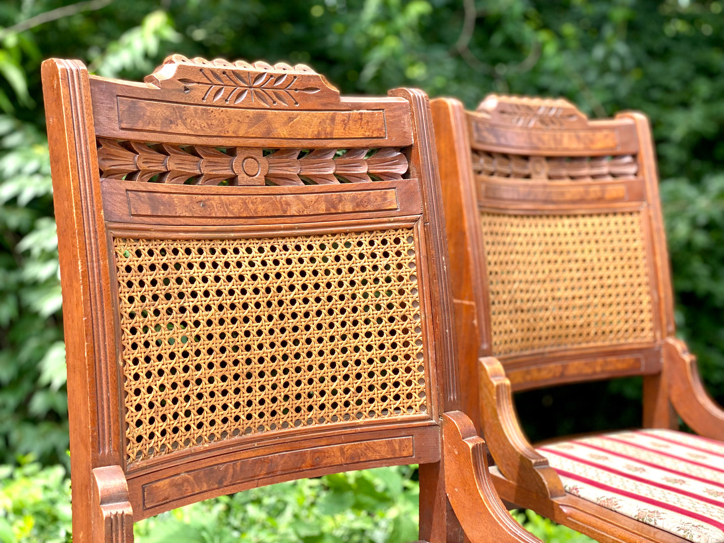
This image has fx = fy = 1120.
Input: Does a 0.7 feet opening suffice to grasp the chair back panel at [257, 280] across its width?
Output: No
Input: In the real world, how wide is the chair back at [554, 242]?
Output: 1.4 feet
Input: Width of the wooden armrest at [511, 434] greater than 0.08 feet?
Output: Yes
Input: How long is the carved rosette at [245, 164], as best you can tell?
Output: 1.1 feet
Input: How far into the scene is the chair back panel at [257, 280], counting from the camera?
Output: 4.0 feet
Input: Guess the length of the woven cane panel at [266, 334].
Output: 1.1 feet
